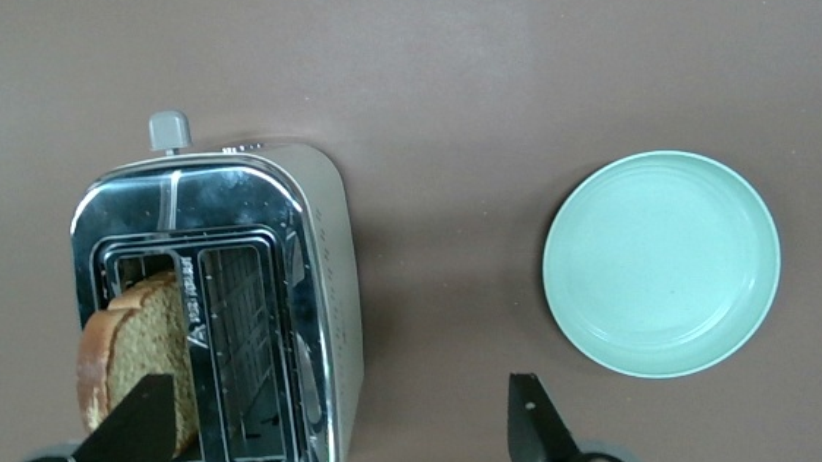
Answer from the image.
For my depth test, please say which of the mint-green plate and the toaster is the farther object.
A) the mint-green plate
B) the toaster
A
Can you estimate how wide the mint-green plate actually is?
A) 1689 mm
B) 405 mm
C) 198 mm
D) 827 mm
C
